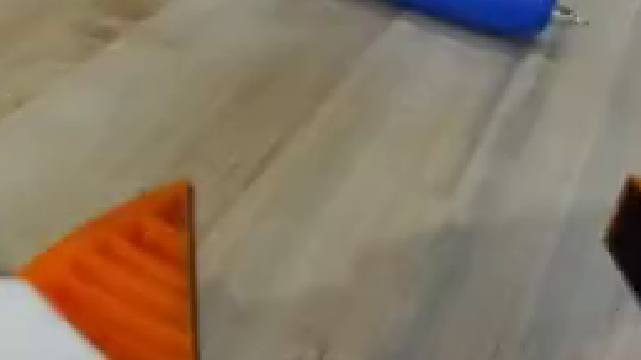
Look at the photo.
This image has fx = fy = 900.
Distance of the surface at <590, 151> from the lens (inches)?
21.0 inches.
Please estimate how far the surface at <195, 40> lies from the surface at <585, 141>. (Unit: inches)
9.4 inches.
Compute the depth of the surface at <536, 188> in camera coordinates. (Unit: inches)
19.6 inches.
Which object lies further away from the lens, the surface at <195, 40> or the surface at <585, 324>?
The surface at <195, 40>.
How much deeper does the surface at <585, 141> sit in the image than the surface at <309, 178> (inches)?
2.8 inches.
